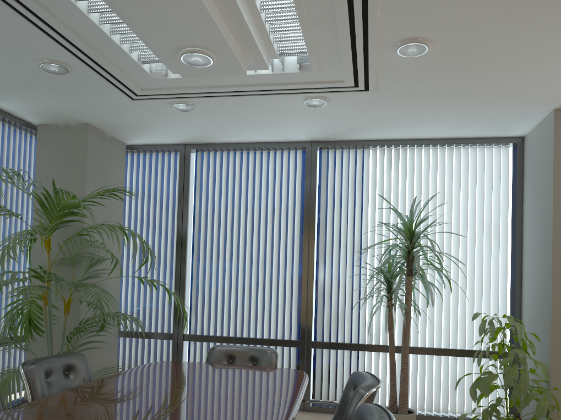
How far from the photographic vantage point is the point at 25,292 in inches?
136

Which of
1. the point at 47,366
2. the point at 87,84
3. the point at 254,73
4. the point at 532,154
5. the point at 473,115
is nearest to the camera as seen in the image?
the point at 47,366

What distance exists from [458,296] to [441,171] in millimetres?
1383

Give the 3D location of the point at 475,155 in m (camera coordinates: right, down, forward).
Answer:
(2.12, -0.58, 5.35)

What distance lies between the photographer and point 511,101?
425 centimetres

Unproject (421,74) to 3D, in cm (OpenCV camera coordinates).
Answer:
(106, -101, 377)

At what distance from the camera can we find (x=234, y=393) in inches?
115

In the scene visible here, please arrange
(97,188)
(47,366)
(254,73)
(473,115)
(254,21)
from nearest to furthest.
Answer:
(254,21), (47,366), (254,73), (473,115), (97,188)

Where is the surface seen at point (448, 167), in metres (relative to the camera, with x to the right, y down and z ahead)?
(1.85, -0.46, 5.41)

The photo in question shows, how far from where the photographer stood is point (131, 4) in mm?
2612

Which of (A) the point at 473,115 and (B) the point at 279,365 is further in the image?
(B) the point at 279,365

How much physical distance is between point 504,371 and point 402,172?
7.92ft

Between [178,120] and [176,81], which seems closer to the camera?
[176,81]

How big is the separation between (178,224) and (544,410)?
163 inches

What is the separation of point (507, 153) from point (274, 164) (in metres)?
2.56

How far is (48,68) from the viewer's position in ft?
12.5

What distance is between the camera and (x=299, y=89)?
4.11 metres

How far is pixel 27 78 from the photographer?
4089 millimetres

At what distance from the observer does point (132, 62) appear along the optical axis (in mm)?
3713

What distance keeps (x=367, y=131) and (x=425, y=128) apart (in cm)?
59

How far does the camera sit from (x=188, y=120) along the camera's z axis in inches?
197

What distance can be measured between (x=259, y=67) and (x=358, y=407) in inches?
92.2

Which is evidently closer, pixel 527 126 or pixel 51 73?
pixel 51 73
